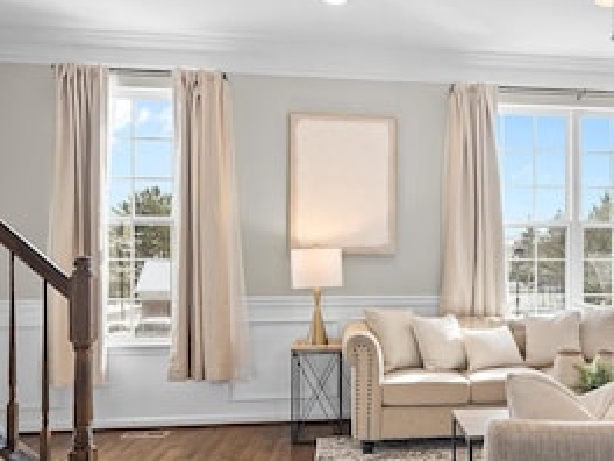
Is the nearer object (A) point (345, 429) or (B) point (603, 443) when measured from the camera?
(B) point (603, 443)

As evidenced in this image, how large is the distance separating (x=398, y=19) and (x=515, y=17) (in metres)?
0.79

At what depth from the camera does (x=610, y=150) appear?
6.06 meters

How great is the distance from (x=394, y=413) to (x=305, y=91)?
259cm

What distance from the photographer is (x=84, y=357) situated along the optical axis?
3.28 meters

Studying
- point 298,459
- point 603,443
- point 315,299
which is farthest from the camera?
point 315,299

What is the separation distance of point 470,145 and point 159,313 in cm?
270

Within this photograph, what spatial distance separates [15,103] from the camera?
19.8 ft

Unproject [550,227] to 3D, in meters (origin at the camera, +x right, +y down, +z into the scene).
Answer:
(2.02, -0.03, 6.03)

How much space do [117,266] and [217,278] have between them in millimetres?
819

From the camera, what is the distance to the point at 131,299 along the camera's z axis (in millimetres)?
6060

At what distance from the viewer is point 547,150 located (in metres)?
6.07

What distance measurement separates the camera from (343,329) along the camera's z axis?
19.3 ft

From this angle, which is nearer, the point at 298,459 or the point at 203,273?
the point at 298,459

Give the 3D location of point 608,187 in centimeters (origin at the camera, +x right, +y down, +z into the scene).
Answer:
(253, -37, 605)

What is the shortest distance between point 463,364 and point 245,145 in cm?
234

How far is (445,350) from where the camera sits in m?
5.17

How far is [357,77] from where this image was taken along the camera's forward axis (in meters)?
5.99

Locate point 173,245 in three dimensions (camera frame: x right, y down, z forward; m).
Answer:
(-0.94, 0.12, 5.91)

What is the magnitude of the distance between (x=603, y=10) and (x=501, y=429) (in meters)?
4.02

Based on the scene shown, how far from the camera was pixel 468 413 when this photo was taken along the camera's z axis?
3878mm

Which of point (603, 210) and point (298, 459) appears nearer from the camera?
point (298, 459)

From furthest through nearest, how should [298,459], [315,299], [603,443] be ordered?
[315,299]
[298,459]
[603,443]
